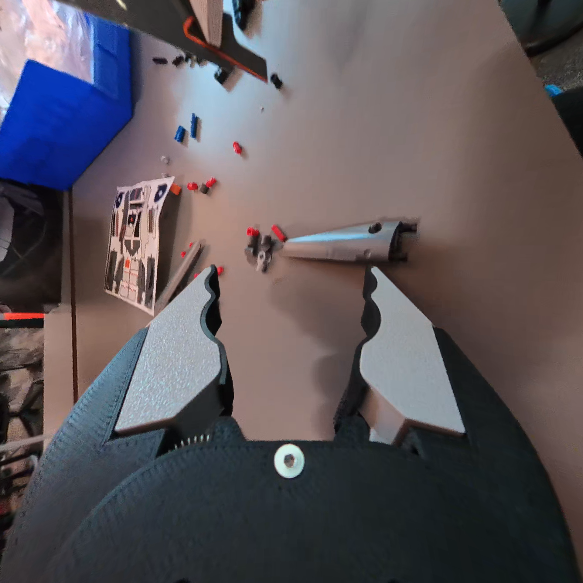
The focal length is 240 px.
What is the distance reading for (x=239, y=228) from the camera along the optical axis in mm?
216

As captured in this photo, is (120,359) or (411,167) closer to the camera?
(120,359)

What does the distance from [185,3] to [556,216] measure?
17.1 centimetres

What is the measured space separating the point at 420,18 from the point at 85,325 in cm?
51.9

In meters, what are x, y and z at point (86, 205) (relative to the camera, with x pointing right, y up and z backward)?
(-0.348, 0.146, -0.416)

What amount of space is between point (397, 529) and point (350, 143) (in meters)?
0.186

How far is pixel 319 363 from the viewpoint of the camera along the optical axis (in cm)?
16.6

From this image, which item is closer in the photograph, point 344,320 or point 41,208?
point 344,320

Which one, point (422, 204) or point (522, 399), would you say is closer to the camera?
point (522, 399)

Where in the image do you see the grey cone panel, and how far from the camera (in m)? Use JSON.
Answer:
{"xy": [347, 243], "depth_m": 0.147}

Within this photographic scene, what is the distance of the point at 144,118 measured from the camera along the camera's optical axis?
0.324 m

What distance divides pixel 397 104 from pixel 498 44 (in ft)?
0.159

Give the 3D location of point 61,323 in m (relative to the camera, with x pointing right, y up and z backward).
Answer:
(-0.421, -0.058, -0.448)

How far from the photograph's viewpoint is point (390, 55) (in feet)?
0.502

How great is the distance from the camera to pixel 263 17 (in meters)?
0.215

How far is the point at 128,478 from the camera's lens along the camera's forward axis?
4.9 cm

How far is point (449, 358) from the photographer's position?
7.6cm

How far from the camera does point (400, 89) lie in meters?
0.148
